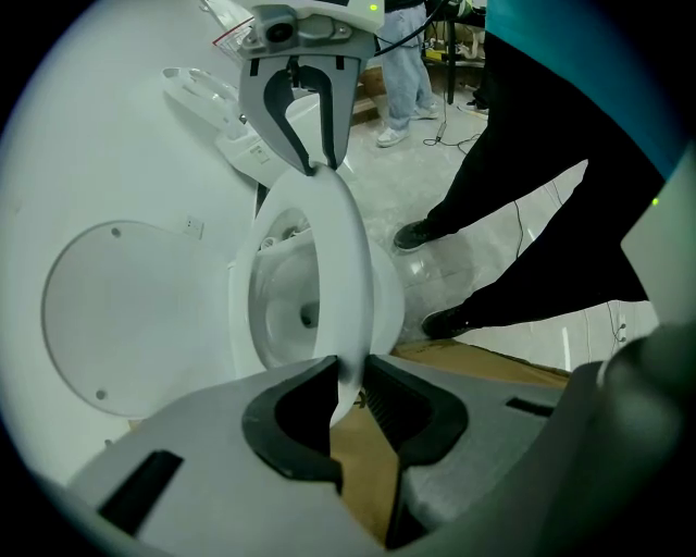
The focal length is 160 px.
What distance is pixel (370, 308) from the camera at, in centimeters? 12.1 centimeters
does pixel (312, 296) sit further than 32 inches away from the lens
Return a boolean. False
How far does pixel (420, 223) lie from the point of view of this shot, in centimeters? 64.9 centimeters
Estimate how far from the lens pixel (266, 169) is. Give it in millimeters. 789 millimeters
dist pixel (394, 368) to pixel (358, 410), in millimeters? 175 millimeters
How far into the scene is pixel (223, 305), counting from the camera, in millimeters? 355 millimeters
